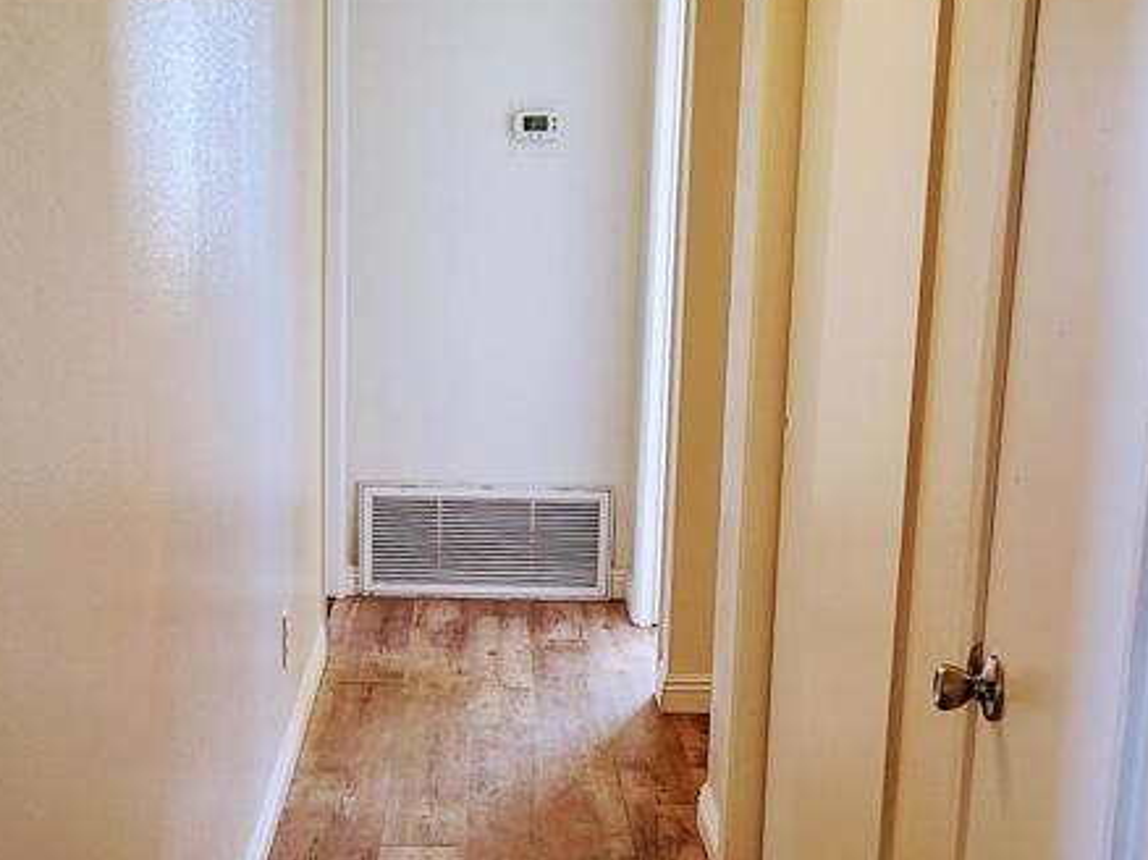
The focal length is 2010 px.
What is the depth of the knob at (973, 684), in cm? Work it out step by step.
Edge pixels: (982, 645), (983, 721)
True span ≈ 7.5 cm
Span in pixels = √((983 - 982)² + (721 - 645)²) = 76 px
Distance = focal length × true span / span in pixels = 2010 × 7.5 / 76 = 198.4 cm
